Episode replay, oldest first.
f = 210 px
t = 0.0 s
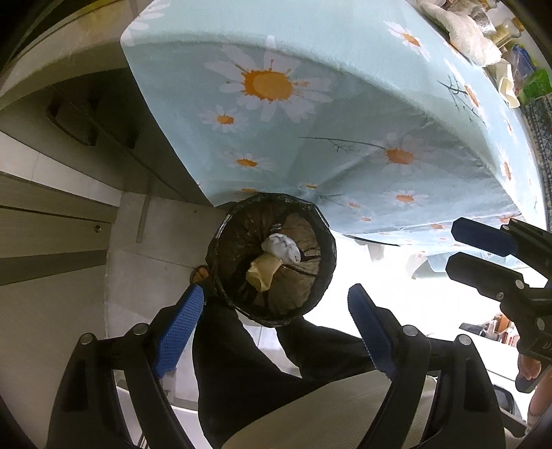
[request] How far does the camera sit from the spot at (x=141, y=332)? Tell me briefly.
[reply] Maybe 6.6 cm.
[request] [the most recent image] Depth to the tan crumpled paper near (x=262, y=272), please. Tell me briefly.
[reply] Depth: 46.8 cm.
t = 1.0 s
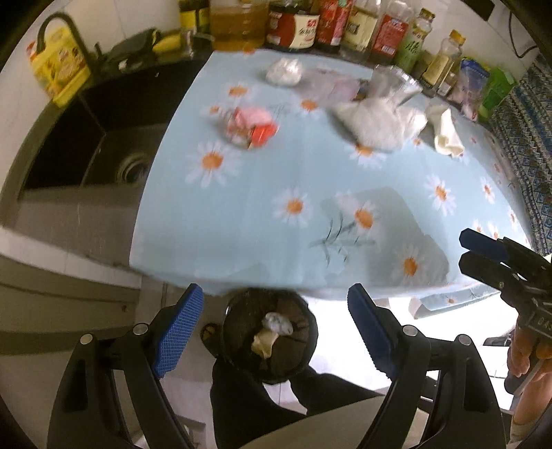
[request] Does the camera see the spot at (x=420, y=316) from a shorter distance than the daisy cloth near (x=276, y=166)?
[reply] no
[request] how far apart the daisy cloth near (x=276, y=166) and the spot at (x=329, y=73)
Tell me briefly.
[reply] 15.4 cm
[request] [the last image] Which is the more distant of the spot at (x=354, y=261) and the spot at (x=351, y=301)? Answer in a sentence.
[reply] The spot at (x=354, y=261) is the more distant one.
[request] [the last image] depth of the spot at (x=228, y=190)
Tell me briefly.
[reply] Maybe 21.0 cm.
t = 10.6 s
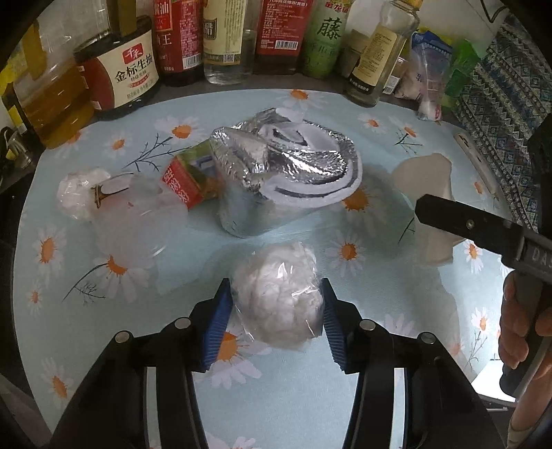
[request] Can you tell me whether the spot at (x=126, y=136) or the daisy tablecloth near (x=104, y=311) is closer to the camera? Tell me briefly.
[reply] Should be the daisy tablecloth near (x=104, y=311).
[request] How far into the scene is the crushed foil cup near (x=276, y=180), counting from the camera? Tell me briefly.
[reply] 7.8 cm from the camera.
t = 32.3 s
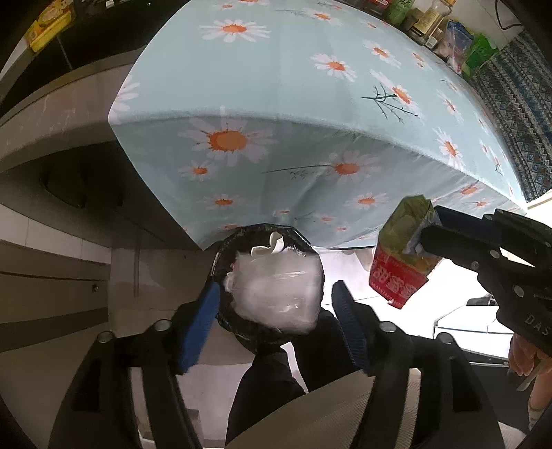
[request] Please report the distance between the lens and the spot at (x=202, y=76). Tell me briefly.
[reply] 10.8 cm, roughly.
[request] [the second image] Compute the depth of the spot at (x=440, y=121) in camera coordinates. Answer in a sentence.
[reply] It's 22.7 cm away.
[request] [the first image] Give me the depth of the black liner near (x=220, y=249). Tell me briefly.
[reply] About 38.9 cm.
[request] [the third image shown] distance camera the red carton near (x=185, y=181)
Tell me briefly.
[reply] Roughly 14.2 cm.
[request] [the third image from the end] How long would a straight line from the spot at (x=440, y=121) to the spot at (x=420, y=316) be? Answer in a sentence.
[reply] The distance is about 82.8 cm.
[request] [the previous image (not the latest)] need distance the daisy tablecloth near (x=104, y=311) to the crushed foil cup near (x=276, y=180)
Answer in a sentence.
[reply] It comes to 15.8 cm.
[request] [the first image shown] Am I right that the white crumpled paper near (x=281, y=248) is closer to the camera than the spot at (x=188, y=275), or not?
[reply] yes
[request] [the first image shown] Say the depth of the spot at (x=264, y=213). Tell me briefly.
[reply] Somewhere near 44.1 cm.
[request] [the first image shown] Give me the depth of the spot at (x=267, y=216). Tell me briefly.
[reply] About 45.3 cm from the camera.
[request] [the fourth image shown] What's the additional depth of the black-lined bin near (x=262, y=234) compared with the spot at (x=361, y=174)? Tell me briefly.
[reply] By about 25.8 cm.
